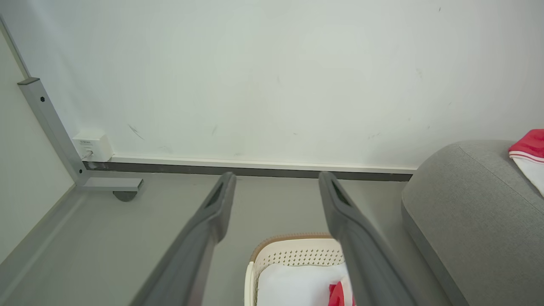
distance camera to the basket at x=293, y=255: 19 inches
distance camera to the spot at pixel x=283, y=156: 31 inches
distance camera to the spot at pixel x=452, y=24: 21 inches
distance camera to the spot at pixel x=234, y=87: 25 inches
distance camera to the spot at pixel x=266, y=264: 19 inches
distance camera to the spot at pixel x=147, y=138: 28 inches
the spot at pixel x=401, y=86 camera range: 26 inches
